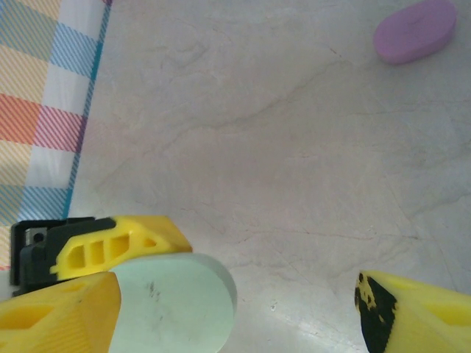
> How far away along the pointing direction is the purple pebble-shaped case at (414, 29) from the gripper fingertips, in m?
about 0.200 meters
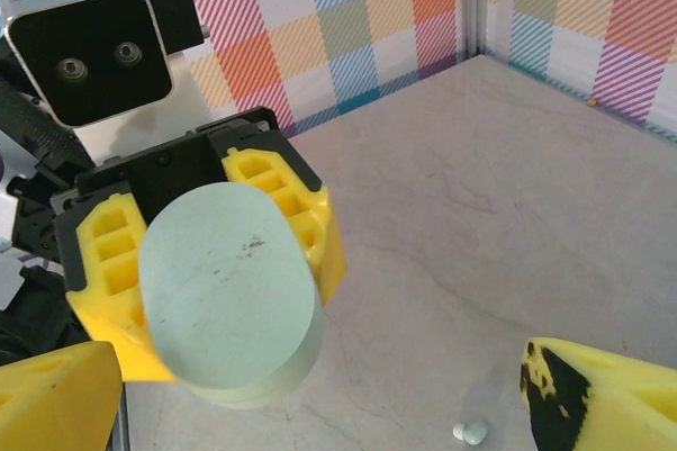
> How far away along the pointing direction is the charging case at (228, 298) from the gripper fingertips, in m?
about 0.012 meters
